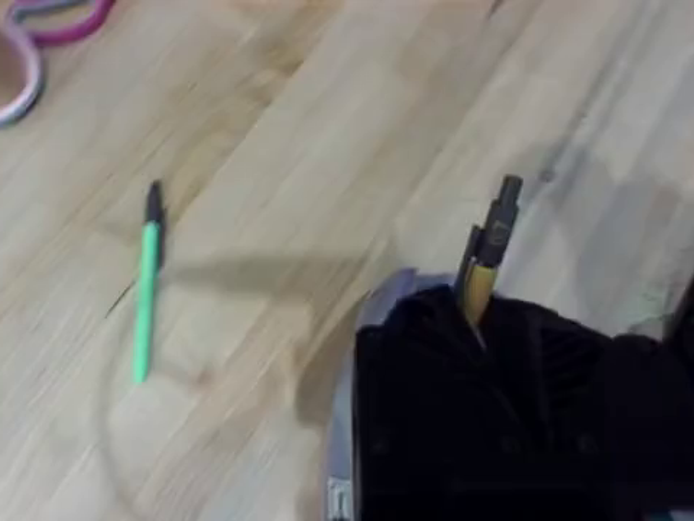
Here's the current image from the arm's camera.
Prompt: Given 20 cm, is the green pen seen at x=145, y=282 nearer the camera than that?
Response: No.

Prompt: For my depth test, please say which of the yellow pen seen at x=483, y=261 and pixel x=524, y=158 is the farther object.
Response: Pixel x=524, y=158, by depth.

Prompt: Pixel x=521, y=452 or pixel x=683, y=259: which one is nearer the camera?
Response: It's pixel x=521, y=452.

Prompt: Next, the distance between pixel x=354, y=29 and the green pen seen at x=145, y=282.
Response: It's about 27.1 cm.

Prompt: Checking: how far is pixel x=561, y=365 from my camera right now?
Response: It's roughly 15.4 cm from the lens.

